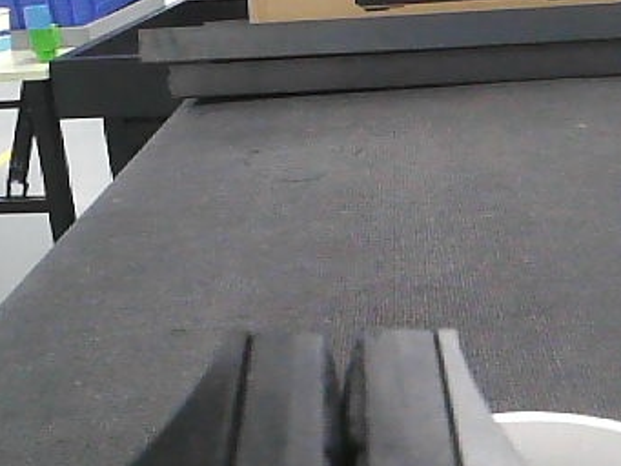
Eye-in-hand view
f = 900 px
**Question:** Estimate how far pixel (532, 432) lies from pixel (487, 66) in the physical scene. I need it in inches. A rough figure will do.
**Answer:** 25 inches

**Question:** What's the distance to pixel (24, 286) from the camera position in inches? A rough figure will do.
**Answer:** 23 inches

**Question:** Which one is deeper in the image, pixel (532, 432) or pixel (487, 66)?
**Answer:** pixel (487, 66)

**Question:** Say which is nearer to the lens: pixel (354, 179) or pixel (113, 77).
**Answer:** pixel (354, 179)

